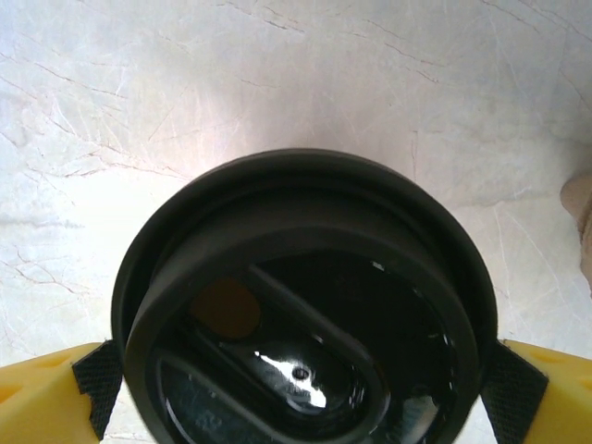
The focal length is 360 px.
### how should the end effector move to reach the takeout coffee seen at 305,277, relative to itself
A: right: 0 centimeters, up: 4 centimeters, back: 1 centimeter
B: right: 0 centimeters, down: 4 centimeters, back: 1 centimeter
A

